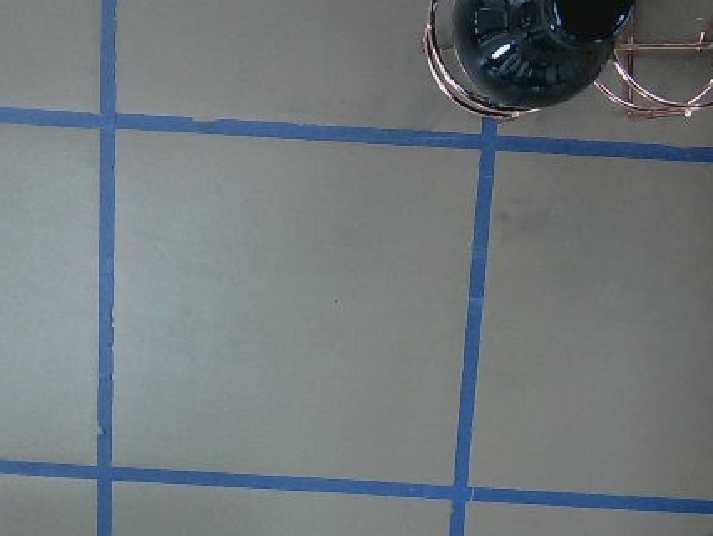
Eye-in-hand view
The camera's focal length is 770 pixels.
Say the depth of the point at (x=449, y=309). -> Estimated at 511 millimetres.
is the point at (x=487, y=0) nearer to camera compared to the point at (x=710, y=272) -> Yes.
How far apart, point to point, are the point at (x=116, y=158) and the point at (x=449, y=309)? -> I get 238 millimetres.
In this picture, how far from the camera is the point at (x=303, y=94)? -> Roughly 496 millimetres.
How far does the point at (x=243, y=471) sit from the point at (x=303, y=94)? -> Roughly 258 millimetres in a straight line.
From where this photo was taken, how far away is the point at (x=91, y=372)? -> I'd say 535 millimetres.
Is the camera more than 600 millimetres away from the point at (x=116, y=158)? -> No.
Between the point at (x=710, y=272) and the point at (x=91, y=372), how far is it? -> Just about 419 millimetres.
